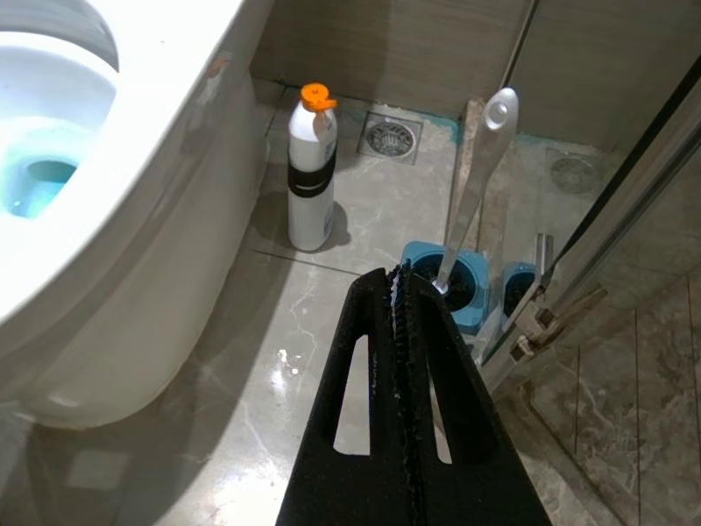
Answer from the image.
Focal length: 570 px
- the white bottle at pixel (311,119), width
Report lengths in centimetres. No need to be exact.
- Approximately 6 cm.
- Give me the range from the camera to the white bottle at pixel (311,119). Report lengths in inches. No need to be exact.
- About 25 in.
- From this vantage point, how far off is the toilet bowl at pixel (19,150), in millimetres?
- Looks like 605 mm.
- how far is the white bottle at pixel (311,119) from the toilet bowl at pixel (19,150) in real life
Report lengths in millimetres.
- Close to 315 mm.
